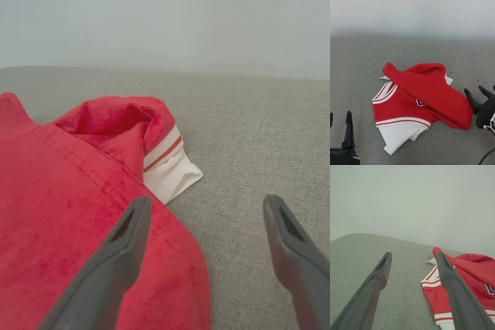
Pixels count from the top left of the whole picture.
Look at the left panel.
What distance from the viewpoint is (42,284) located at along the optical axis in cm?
14.6

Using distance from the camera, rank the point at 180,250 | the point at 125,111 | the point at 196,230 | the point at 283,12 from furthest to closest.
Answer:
the point at 283,12 → the point at 125,111 → the point at 196,230 → the point at 180,250

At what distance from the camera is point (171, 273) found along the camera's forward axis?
0.445ft

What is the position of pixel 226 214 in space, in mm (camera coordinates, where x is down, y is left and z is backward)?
(32, -40, -176)

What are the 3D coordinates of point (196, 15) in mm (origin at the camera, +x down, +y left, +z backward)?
(-222, -49, -438)

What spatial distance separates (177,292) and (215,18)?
1.340ft

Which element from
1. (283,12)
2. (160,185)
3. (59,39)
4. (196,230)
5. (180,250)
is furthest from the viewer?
(59,39)

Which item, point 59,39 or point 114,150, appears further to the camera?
point 59,39

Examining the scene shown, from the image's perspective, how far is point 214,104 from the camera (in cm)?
27.3

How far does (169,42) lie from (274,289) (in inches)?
17.75

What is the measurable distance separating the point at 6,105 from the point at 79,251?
0.20 metres

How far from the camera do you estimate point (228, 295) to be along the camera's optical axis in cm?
14.1

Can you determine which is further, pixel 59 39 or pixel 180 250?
pixel 59 39

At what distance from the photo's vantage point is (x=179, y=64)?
0.51 m

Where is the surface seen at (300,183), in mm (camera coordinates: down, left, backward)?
(12, -91, -176)

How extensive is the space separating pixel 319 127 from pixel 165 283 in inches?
6.70

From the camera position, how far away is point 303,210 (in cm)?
16.2

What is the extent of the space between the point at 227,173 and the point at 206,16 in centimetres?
32.0

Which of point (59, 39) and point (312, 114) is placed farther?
point (59, 39)

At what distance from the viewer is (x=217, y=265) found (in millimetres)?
154

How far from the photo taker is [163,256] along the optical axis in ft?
0.47

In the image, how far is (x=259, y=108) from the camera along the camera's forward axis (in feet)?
0.83

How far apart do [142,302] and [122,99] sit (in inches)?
5.99
